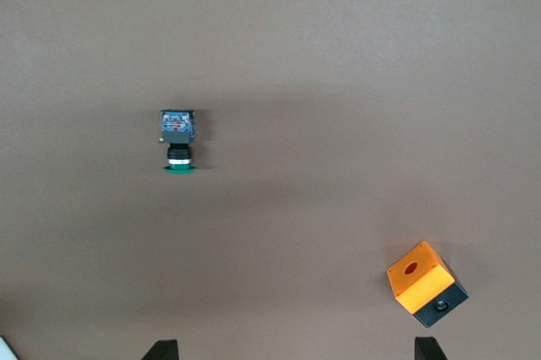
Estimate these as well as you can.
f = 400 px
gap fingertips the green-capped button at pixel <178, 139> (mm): 383
